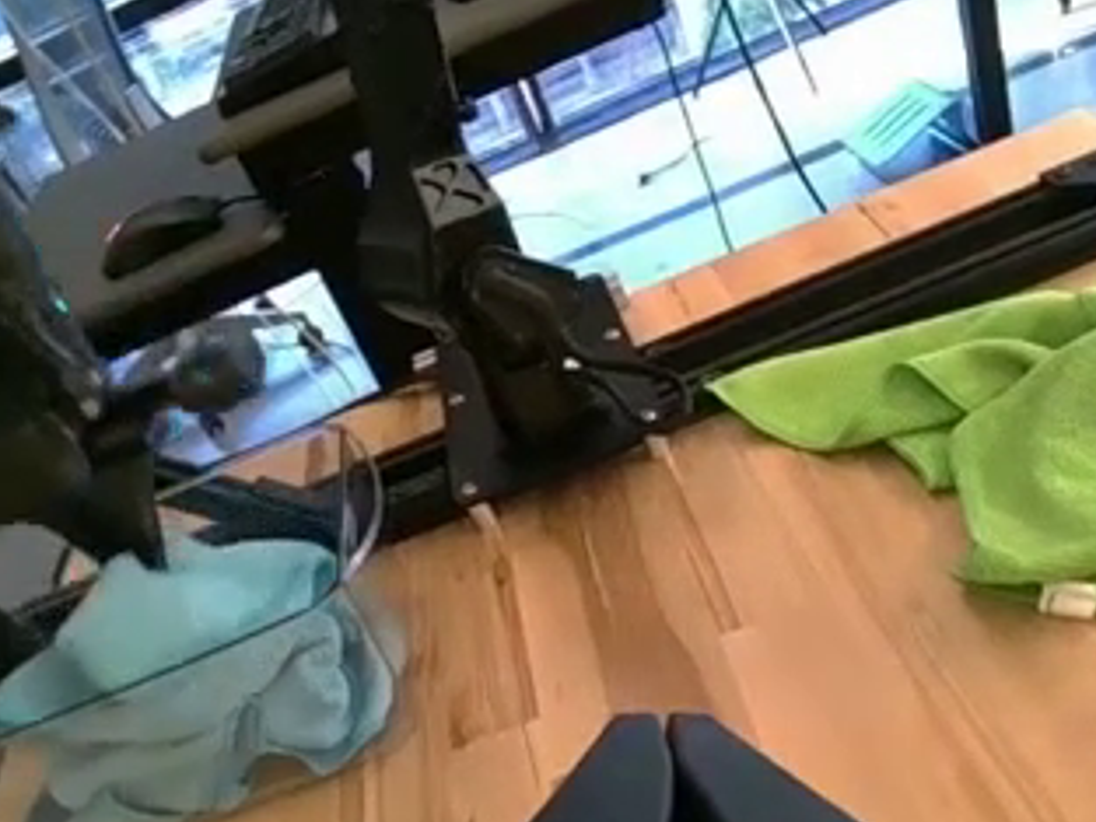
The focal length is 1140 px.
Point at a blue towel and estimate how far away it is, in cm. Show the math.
Location: (278, 683)
Endpoints: (29, 734), (363, 619)
Span in the image = √((363 − 29)² + (734 − 619)²) = 353 px
True span ≈ 15.9 cm
Distance from the camera = focal length × true span ÷ span in the image = 1140 × 15.9 ÷ 353 = 51.3 cm
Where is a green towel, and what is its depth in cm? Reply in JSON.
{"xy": [1062, 397], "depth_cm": 49.7}
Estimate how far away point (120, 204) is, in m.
1.23
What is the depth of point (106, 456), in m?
0.49
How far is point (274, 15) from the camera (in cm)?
108.5
